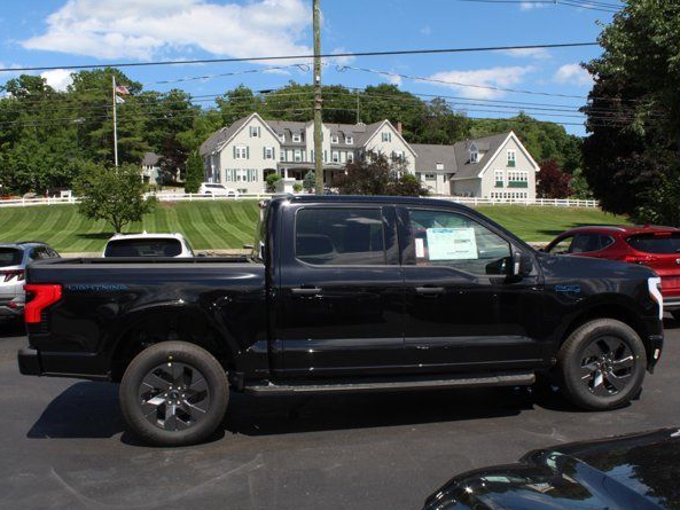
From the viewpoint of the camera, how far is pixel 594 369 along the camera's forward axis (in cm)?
597

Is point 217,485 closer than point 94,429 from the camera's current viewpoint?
Yes

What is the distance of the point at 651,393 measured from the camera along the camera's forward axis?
659 centimetres

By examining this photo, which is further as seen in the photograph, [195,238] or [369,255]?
[195,238]

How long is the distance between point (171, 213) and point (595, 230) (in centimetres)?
4791

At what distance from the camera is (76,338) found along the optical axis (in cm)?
518

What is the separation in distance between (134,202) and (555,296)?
35.4 m

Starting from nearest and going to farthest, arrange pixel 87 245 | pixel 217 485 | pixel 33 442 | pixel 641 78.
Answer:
pixel 217 485 → pixel 33 442 → pixel 641 78 → pixel 87 245

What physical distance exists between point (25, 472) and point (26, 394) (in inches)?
98.1

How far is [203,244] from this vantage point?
124 ft

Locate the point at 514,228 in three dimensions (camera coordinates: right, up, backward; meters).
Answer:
(13.54, 2.05, -49.41)

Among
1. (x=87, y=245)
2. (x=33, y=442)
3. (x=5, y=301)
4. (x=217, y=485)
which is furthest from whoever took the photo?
(x=87, y=245)

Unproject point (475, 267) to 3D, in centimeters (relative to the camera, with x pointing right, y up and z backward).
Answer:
(121, -11, -570)

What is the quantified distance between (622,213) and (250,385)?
146 feet

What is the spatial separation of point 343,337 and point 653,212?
16028 millimetres

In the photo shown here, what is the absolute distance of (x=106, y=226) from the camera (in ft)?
159

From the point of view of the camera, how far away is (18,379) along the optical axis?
299 inches

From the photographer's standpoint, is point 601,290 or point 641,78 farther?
point 641,78

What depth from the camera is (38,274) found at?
519 cm

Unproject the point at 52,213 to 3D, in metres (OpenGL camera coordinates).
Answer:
(-24.86, 3.57, -55.05)

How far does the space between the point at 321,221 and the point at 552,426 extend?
271 cm

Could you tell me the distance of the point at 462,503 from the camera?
2.45 metres

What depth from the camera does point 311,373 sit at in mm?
5309
